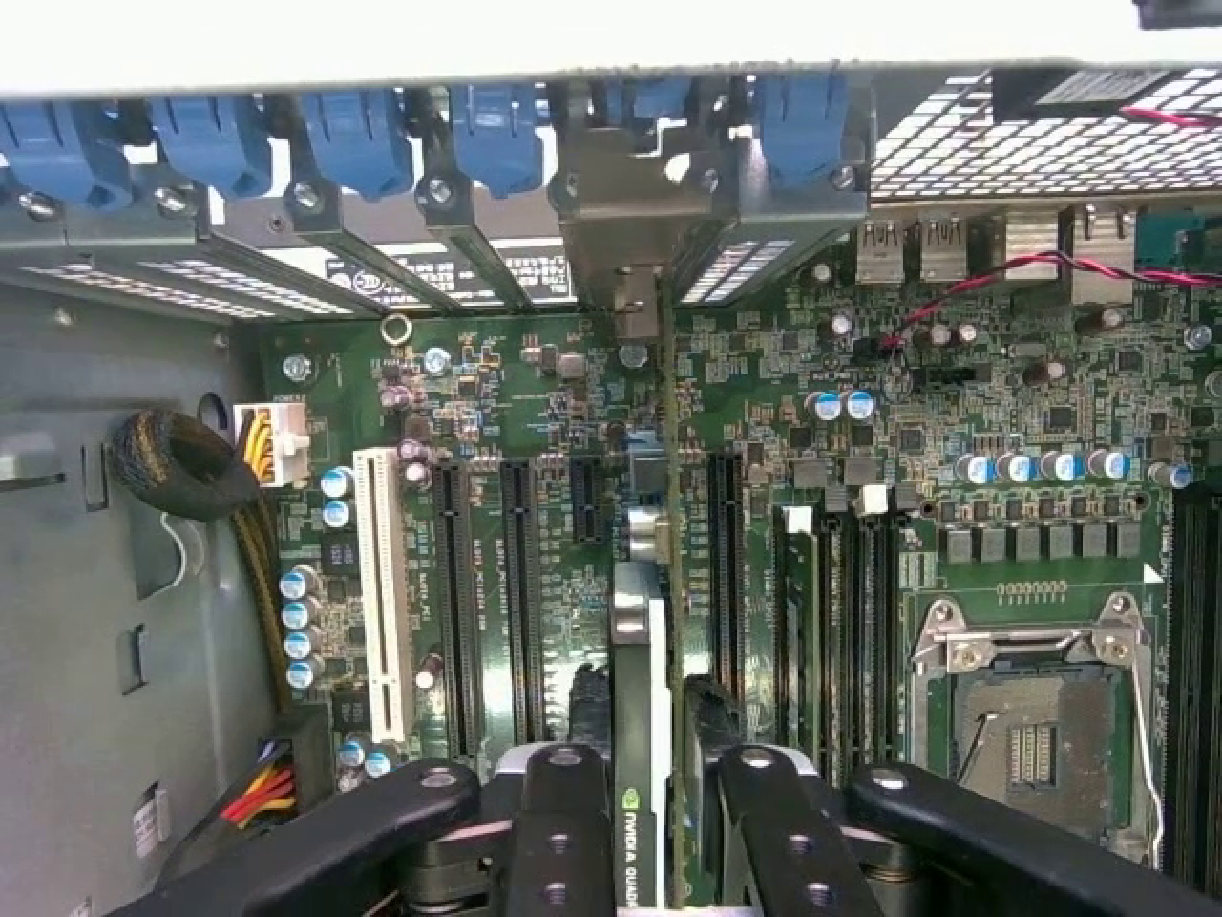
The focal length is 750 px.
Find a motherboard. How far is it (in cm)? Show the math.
Pixel: (909, 545)
Edges: (286, 613), (1174, 538)
Size in pixels = sqrt((1174 - 286)^2 + (613 - 538)^2) = 891 px
True size ≈ 27.2 cm
Distance from the camera = focal length * true size / size in pixels = 750 * 27.2 / 891 = 22.9 cm
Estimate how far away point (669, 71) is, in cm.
7.5
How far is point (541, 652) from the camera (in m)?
0.231
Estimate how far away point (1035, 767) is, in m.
0.234
